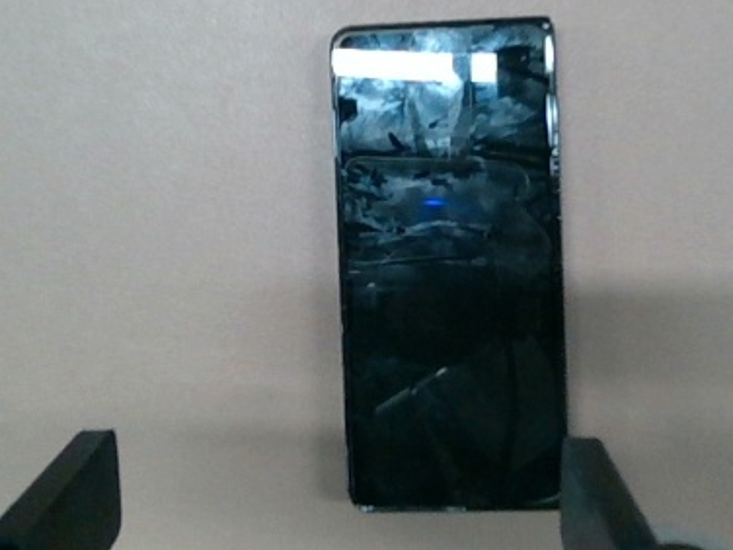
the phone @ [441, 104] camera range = 23 centimetres
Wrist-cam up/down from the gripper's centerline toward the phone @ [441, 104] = Up
